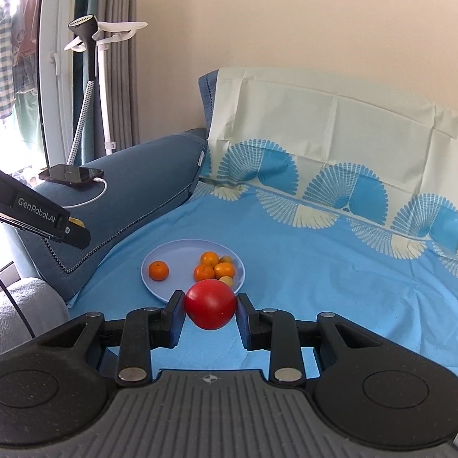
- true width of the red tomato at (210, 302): 2.5 centimetres
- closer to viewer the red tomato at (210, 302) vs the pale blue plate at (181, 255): The red tomato
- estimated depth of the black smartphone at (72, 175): 48.0 centimetres
